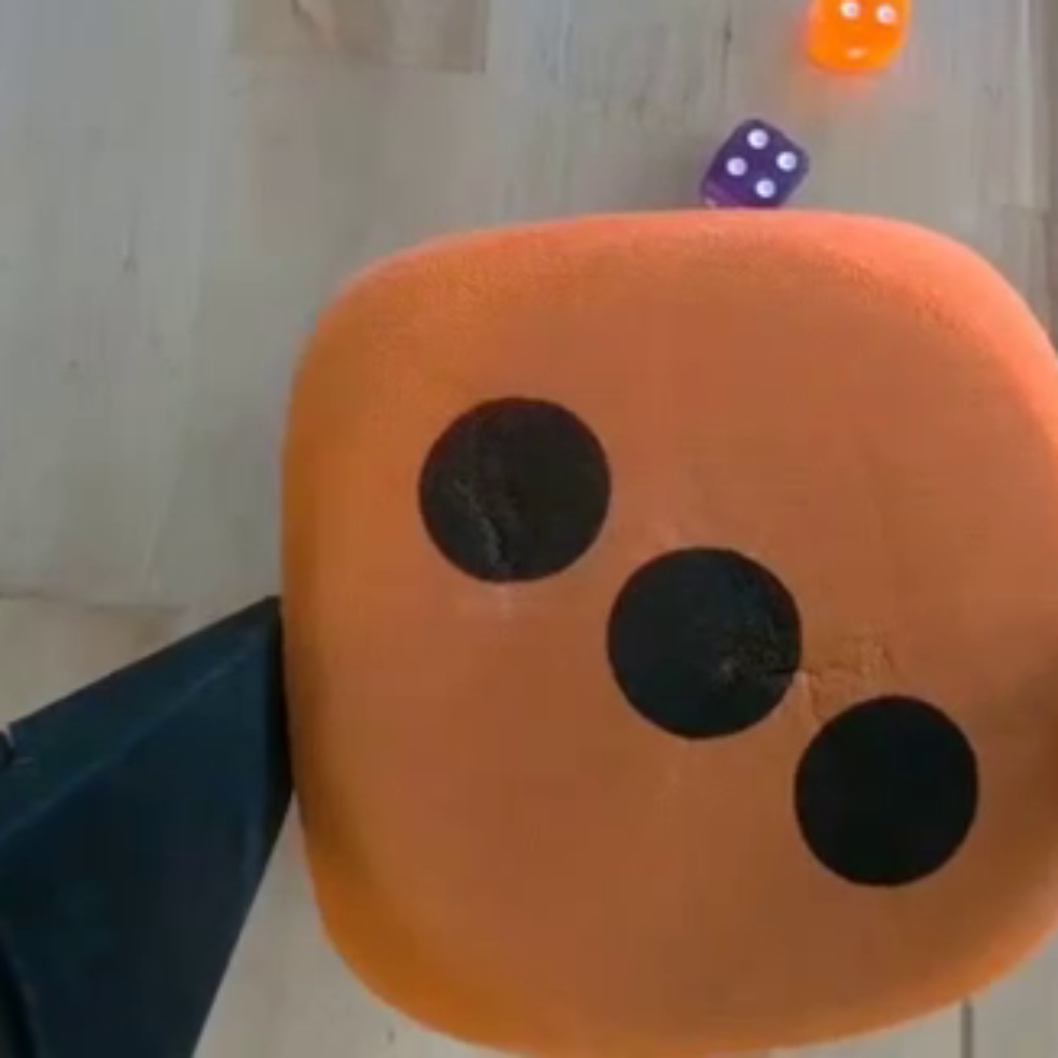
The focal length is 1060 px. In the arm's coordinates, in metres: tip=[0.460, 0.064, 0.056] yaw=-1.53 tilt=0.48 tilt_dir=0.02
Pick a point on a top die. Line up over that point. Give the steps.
Top die: at (862, 4)
Where the gripper would land: (725, 646)
Gap right in the picture: about 0.028 m
Gap up in the picture: about 0.101 m
Picture right, in the arm's axes = (cos(yaw), sin(yaw)) = (cos(-1.53), sin(-1.53)) = (0.041, -0.999)
Picture up, in the arm's axes = (-sin(yaw), cos(yaw)) = (0.999, 0.041)
Move = gap right * picture right + gap up * picture up = 0.028 * (0.041, -0.999) + 0.101 * (0.999, 0.041) = (0.102, -0.024) m
Target = tip + move = (0.460, 0.064) + (0.102, -0.024) = (0.562, 0.040) m
Length of the move = sqrt(0.102^2 + (-0.024)^2) = 0.105 m
Already lined up (within 0.02 m)? 0.105 >= 0.02, so no
